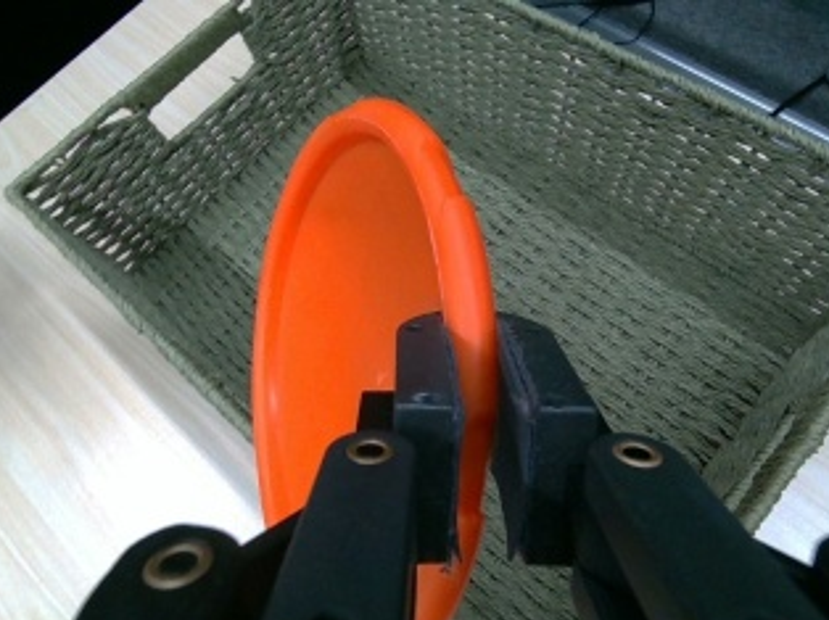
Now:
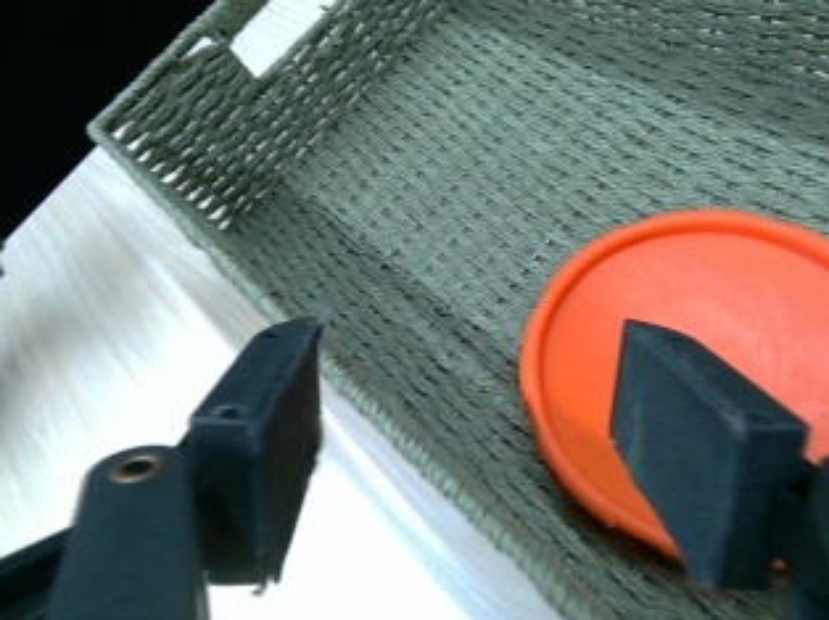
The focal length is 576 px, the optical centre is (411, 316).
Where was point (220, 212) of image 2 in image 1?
[125, 255]
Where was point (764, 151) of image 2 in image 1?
[586, 252]
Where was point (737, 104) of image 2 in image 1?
[571, 210]
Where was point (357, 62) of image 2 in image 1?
[261, 123]
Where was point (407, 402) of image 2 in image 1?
hidden
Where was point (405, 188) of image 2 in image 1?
hidden
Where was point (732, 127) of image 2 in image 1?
[566, 230]
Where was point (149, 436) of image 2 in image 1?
[55, 470]
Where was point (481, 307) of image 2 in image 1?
hidden
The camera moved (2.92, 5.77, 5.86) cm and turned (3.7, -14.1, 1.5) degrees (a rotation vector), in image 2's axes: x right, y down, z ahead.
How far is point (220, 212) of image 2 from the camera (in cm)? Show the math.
Same point in image 1: (125, 255)
Lens distortion: small
Corrected for the turn = (125, 255) rotated by (-3.7, 14.1, -1.5) degrees = (285, 301)
Shift in y = 301 - 212 = 89 px
Pixels from centre = 301 - 316 = -15 px
Depth = (focal length * move down - pixels from centre * move ahead) / shift = (576 * 5.77 - (-15) * 5.86) / 89 = (3323.52 - (-87.9)) / 89 = 3411.42 / 89 = 38.3 cm
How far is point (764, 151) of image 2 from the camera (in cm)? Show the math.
Same point in image 1: (586, 252)
Lens distortion: small
Corrected for the turn = (586, 252) rotated by (-3.7, 14.1, -1.5) degrees = (754, 277)
Shift in y = 277 - 151 = 126 px
Pixels from centre = 277 - 316 = -39 px
Depth = (focal length * move down - pixels from centre * move ahead) / shift = (576 * 5.77 - (-39) * 5.86) / 126 = (3323.52 - (-228.54)) / 126 = 3552.06 / 126 = 28.2 cm
